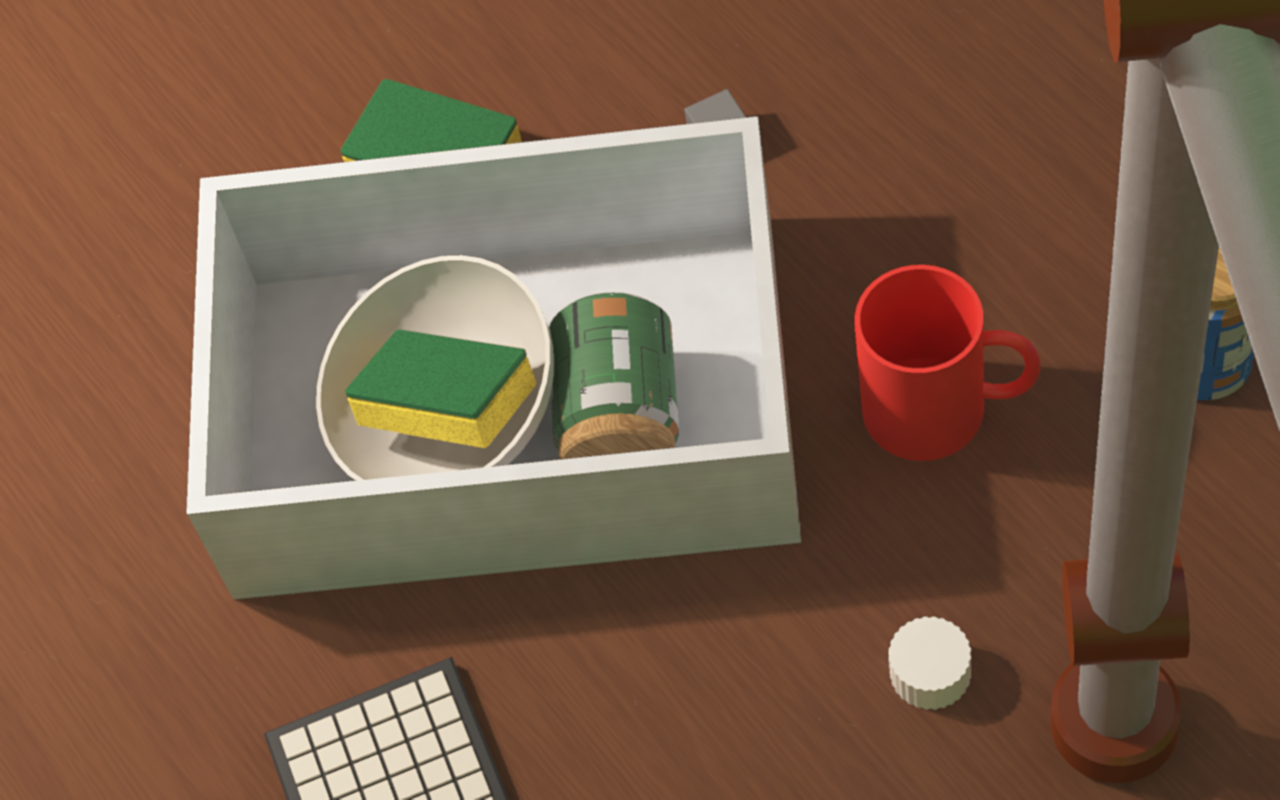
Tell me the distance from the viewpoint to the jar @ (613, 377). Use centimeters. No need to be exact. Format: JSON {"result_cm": 174}
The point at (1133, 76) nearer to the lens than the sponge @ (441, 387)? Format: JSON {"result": true}
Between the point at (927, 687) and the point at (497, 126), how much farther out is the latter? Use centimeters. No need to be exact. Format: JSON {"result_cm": 26}
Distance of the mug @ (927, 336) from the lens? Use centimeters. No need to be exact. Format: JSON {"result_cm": 179}
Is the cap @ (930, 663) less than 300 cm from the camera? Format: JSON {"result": true}
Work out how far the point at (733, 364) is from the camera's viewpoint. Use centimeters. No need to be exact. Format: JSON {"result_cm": 183}
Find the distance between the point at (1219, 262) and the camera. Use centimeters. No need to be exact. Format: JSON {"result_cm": 169}
